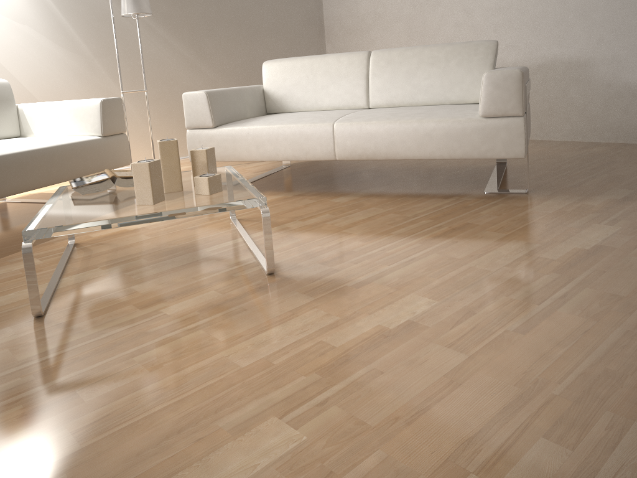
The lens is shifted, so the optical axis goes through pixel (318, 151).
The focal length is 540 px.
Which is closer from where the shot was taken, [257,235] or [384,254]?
[384,254]

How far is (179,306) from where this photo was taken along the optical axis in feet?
5.06

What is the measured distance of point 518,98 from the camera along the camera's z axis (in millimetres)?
2342

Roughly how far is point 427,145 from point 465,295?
1132 millimetres

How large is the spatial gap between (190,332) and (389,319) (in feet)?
1.65

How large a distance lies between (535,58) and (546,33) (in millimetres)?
189

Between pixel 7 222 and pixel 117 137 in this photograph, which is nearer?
pixel 7 222

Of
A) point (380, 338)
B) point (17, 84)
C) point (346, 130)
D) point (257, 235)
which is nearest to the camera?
point (380, 338)

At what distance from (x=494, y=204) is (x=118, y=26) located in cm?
318

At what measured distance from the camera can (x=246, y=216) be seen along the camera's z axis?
251 cm

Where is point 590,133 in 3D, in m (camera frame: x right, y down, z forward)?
(1.93, -0.13, 3.86)

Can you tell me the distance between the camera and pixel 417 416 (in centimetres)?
98

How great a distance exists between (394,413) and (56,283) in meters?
1.27

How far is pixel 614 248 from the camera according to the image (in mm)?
1737

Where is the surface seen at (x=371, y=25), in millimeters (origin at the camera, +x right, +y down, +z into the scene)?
(506, -1205, 5186)

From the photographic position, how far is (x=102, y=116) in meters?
2.93

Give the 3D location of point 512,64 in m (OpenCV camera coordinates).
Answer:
(1.50, -0.67, 4.21)

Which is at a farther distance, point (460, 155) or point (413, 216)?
point (460, 155)

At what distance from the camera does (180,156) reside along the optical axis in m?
4.62

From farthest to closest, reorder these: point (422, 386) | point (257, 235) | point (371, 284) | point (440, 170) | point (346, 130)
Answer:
point (440, 170)
point (346, 130)
point (257, 235)
point (371, 284)
point (422, 386)

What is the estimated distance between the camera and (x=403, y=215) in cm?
232

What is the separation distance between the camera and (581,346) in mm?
1170

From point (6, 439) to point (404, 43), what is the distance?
4427 millimetres
